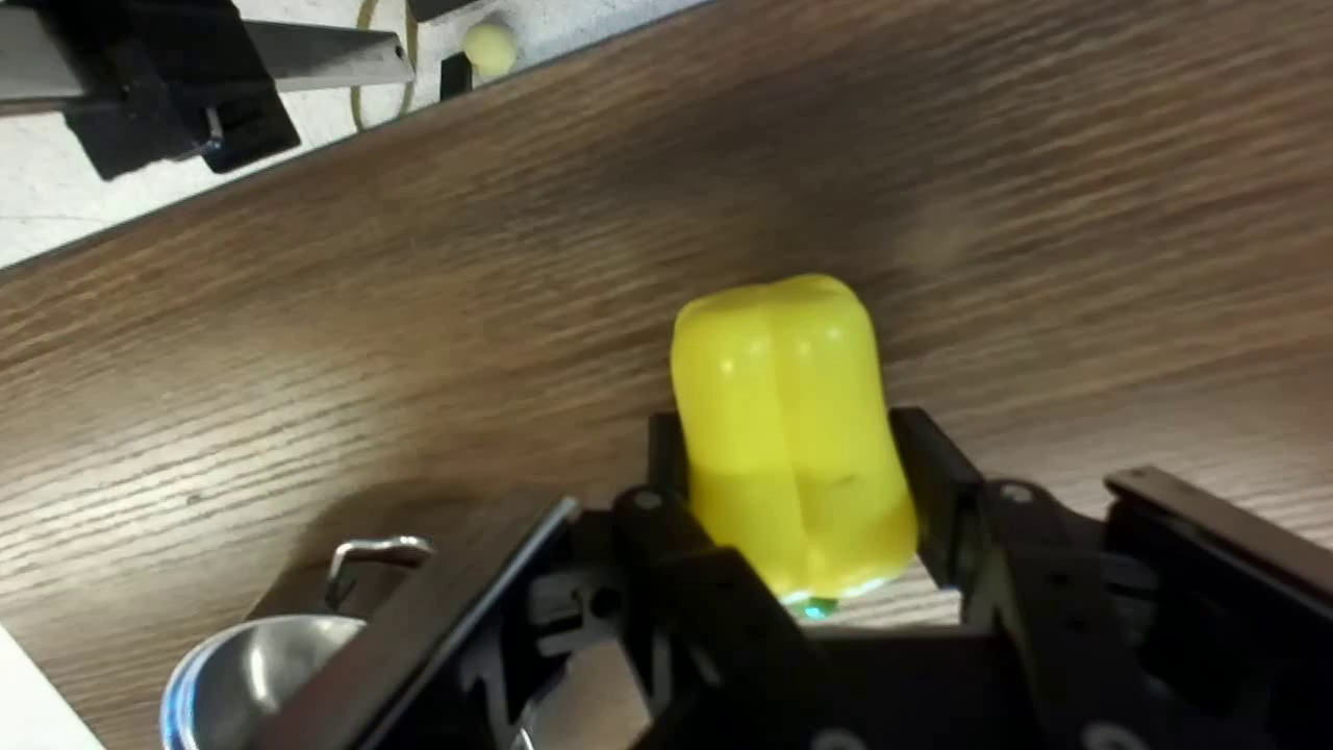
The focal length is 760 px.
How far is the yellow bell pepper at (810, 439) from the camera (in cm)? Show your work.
True span ≈ 3.6 cm
Opposite edges: (689, 467), (888, 421)
Span in pixels = √((888 − 689)² + (467 − 421)²) = 204 px
Distance from the camera = focal length × true span / span in pixels = 760 × 3.6 / 204 = 13.4 cm
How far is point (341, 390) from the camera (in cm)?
18.8
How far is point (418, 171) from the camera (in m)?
0.16
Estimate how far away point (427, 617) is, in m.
0.10
